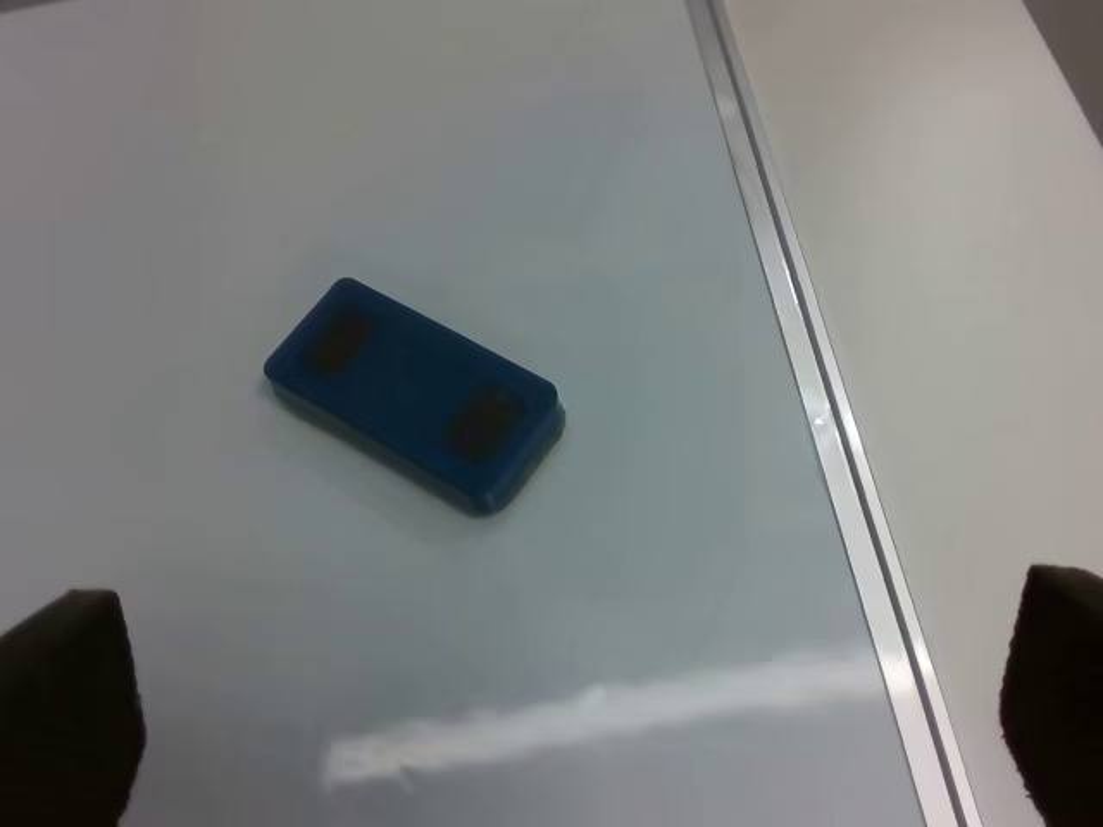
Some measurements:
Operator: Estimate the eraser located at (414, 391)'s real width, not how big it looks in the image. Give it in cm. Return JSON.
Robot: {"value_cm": 5.6}
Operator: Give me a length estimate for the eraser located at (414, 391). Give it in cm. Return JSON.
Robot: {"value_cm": 11.3}
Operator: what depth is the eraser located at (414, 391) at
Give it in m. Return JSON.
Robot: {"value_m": 0.395}
